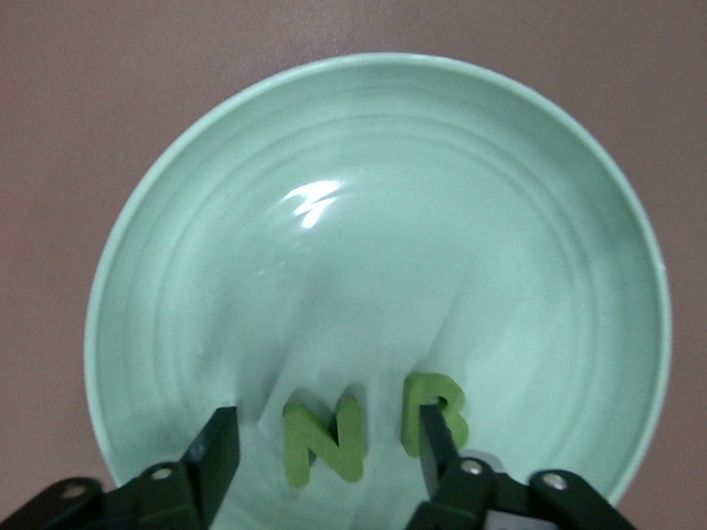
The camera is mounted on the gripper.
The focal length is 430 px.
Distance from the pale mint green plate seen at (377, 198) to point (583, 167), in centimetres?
About 7.2 cm
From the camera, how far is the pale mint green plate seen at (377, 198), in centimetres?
About 15.9 cm
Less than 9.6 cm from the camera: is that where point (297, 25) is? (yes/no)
No
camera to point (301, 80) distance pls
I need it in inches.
About 5.1 in
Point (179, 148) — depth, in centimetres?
About 12.7 cm
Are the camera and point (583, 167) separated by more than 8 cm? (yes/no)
Yes
